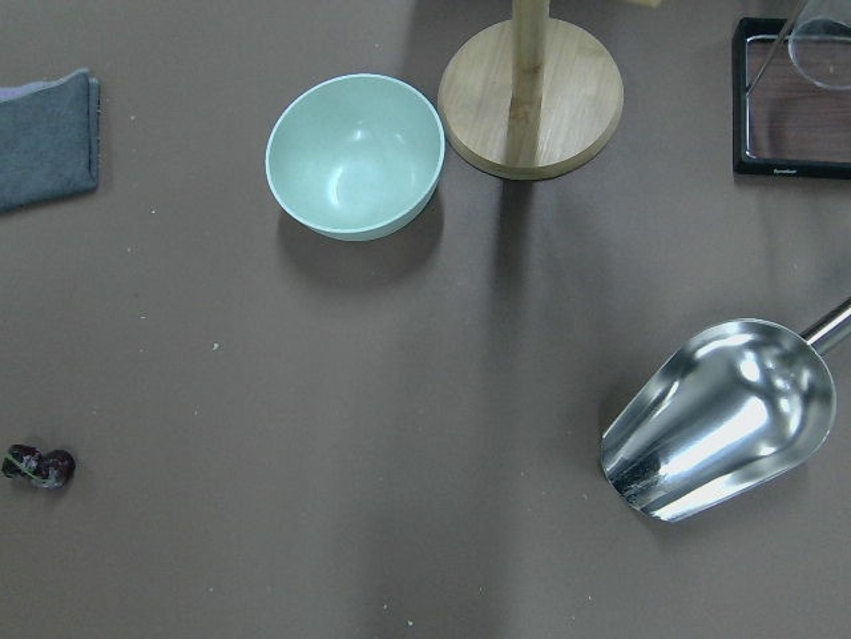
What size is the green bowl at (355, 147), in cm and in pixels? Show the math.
True size ≈ 13.3 cm
Edge pixels: (266, 156), (443, 156)
Size in pixels = 443 − 266 = 177 px
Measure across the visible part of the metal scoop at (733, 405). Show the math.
True size ≈ 15.2 cm
Edge pixels: (603, 466), (825, 364)
Size in pixels = √((825 − 603)² + (466 − 364)²) = 244 px
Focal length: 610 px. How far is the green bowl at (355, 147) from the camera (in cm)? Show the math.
Depth = focal length × true size / size in pixels = 610 × 13.3 / 177 = 45.8 cm
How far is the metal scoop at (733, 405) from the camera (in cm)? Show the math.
Depth = focal length × true size / size in pixels = 610 × 15.2 / 244 = 38.0 cm
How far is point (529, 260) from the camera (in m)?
0.473
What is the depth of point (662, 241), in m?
0.465
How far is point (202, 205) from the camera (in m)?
0.522
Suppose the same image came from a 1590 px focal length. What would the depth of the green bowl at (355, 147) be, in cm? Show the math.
Depth = focal length × true size / size in pixels = 1590 × 13.3 / 177 = 119.5 cm
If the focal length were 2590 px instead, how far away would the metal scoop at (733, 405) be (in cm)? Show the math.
Depth = focal length × true size / size in pixels = 2590 × 15.2 / 244 = 161.3 cm
